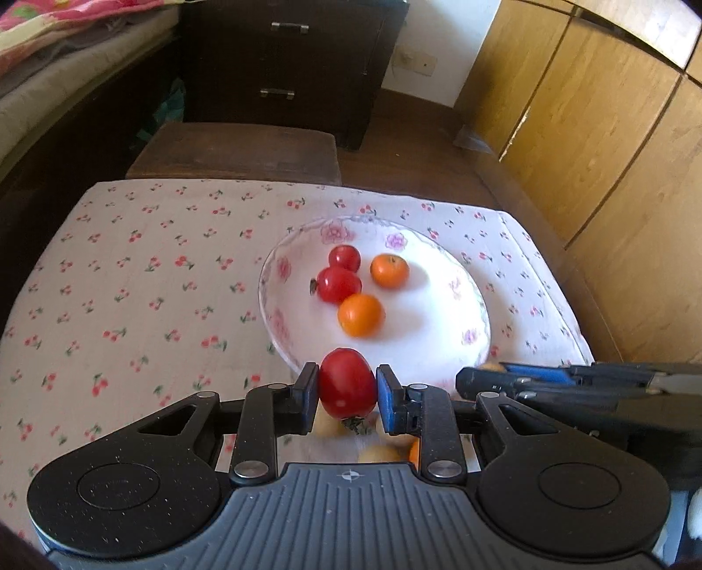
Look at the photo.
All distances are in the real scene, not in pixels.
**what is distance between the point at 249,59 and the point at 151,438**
approximately 89.4 cm

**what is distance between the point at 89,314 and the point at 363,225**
approximately 25.5 cm

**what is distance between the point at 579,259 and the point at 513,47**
approximately 77.7 cm

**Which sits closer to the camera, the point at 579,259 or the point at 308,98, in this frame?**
the point at 579,259

